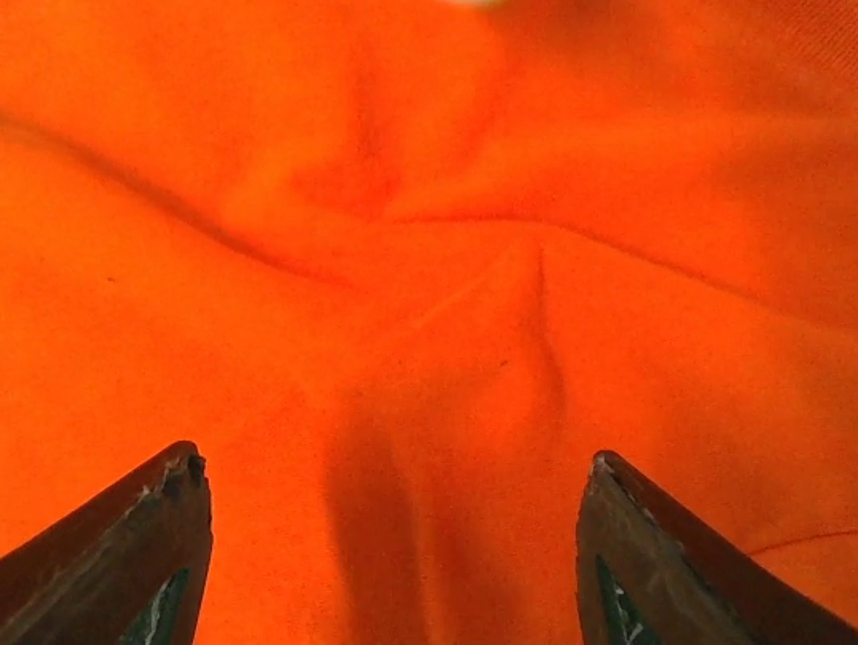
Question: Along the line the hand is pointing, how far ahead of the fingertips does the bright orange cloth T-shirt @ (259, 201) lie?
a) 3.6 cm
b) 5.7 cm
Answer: b)

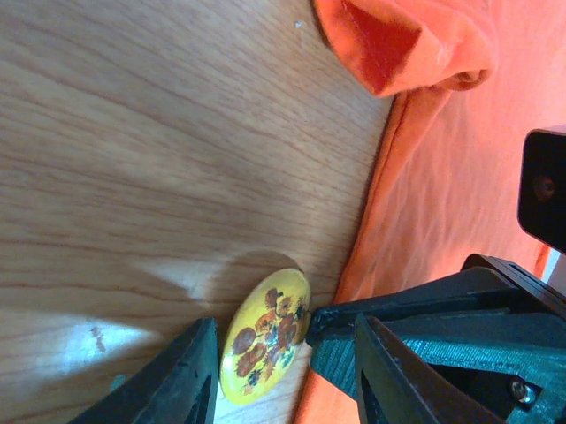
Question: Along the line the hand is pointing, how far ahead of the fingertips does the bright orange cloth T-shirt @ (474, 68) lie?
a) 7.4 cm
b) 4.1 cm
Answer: b)

